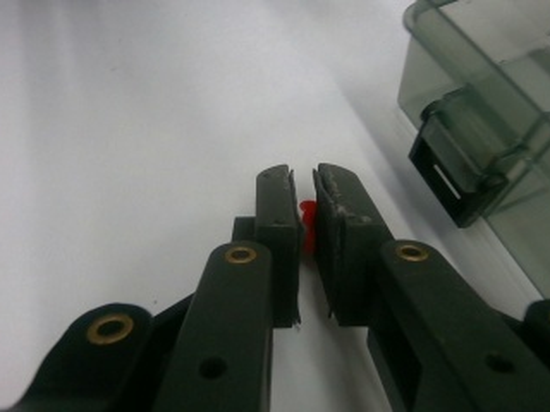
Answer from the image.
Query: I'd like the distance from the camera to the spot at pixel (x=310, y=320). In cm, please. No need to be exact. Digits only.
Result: 10
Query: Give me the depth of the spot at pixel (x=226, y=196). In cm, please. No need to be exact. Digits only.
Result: 12
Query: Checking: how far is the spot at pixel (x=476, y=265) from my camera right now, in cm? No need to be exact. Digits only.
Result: 10
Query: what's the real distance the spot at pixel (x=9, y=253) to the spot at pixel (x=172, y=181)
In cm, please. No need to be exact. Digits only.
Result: 6
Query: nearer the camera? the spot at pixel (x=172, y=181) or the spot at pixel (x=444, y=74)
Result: spot at pixel (x=444, y=74)
